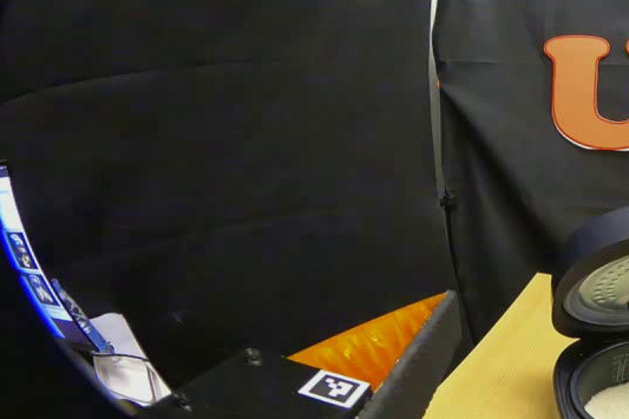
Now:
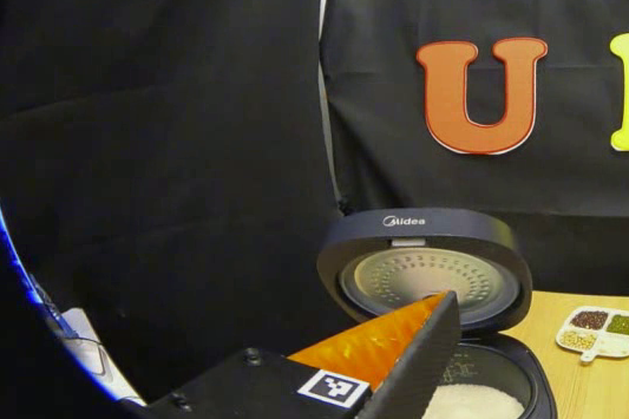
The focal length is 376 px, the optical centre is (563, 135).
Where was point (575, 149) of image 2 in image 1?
out of view
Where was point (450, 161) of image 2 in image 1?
[575, 156]
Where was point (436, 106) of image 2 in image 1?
[563, 100]
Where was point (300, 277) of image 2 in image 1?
[395, 275]
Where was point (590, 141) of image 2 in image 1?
out of view
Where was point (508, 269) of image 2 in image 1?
out of view
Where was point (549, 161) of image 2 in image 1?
out of view
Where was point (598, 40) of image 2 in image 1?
out of view
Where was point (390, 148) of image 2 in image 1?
[509, 141]
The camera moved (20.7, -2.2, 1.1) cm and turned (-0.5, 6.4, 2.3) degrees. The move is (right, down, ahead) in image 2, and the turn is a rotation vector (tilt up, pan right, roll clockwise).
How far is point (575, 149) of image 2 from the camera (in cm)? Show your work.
Same point in image 1: out of view, so can't triangulate
Depth ≈ 86.1 cm
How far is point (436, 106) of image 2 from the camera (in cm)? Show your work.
Same point in image 1: (563, 100)
Lens distortion: too large to triangulate
Depth ≈ 88.5 cm
